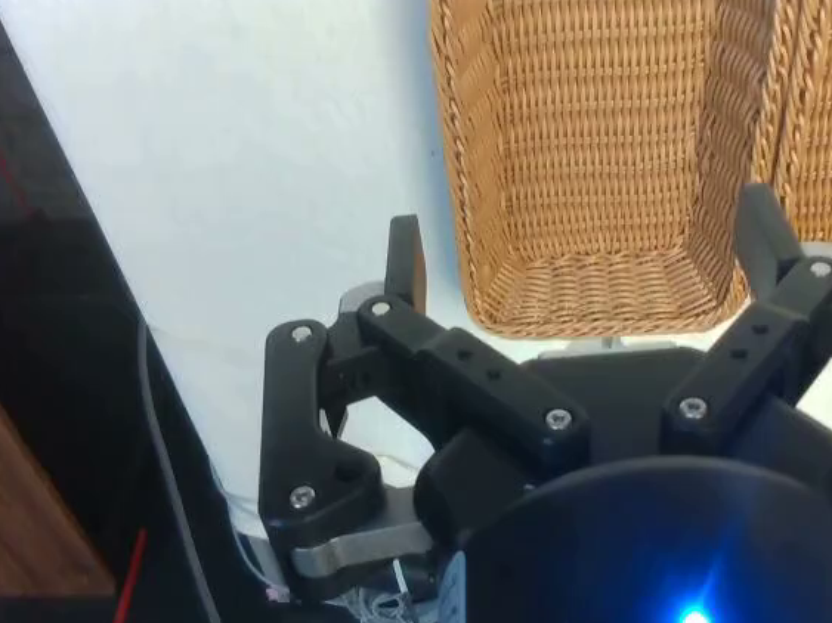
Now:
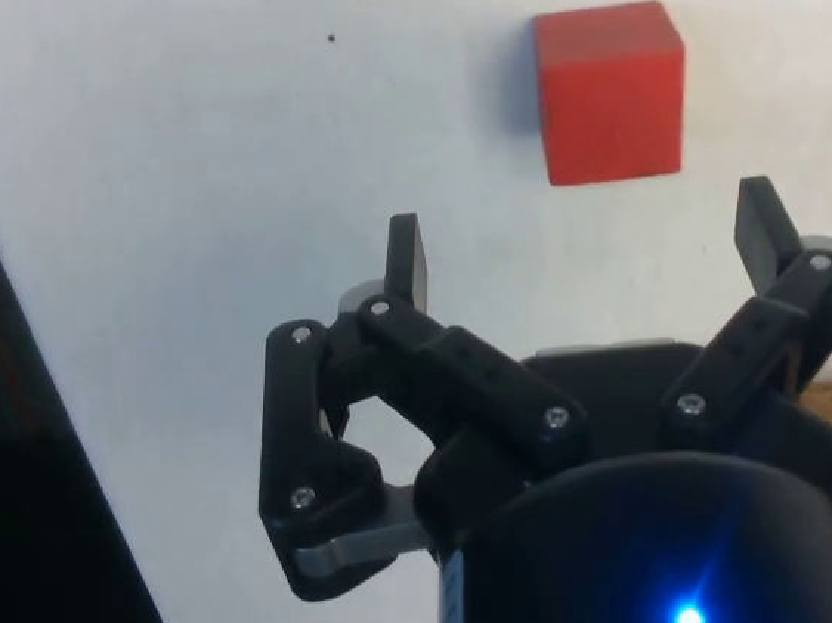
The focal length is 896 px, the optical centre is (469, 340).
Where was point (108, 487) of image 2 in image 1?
[25, 58]
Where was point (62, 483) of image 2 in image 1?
[59, 259]
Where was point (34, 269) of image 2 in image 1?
out of view
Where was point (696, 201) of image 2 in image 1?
out of view
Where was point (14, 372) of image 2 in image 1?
[3, 148]
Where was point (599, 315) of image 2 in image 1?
out of view
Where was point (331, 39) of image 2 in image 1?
out of view
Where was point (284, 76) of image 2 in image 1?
out of view
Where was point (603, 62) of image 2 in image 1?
out of view
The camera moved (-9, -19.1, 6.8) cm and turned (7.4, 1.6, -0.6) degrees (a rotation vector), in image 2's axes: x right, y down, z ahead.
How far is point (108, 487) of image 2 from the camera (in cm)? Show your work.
Same point in image 1: (25, 58)
Lens distortion: small
Corrected for the turn = (25, 58) rotated by (-7.4, -1.6, 0.6) degrees = (11, 173)
Parallax in y = 173 - 487 = -314 px
Pixels from centre = 173 - 340 = -167 px
Depth = (focal length · move down - pixels from centre · move ahead) / parallax = (896 · (-19.1) - (-167) · 6.8) / (-314) = (-17113.6 - (-1135.6)) / (-314) = -15978 / (-314) = 50.9 cm
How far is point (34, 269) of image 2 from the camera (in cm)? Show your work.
Same point in image 1: out of view, so can't triangulate
Depth by eye ≈ 42.3 cm
